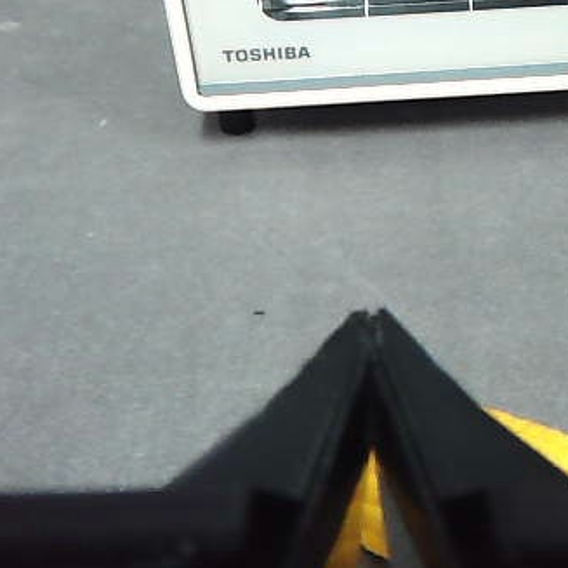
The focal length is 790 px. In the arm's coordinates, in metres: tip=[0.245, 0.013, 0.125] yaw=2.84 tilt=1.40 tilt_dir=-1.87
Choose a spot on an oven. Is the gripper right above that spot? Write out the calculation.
Oven: at (495, 59)
Going straight down, the gripper lands: below the picture
Gap right in the picture ~ 0.061 m
Gap up in the picture ~ 0.271 m
Picture right, in the arm's axes = (cos(yaw), sin(yaw)) = (cos(2.84), sin(2.84)) = (-0.955, 0.297)
Picture up, in the arm's axes = (-sin(yaw), cos(yaw)) = (-0.297, -0.955)
Move = gap right * picture right + gap up * picture up = 0.061 * (-0.955, 0.297) + 0.271 * (-0.297, -0.955) = (-0.139, -0.241) m
Goal = tip + move = (0.245, 0.013) + (-0.139, -0.241) = (0.106, -0.228) m
Length of the move = sqrt((-0.139)**2 + (-0.241)**2) = 0.278 m
Lined up (within 0.02 m)? 0.278 >= 0.02, so no
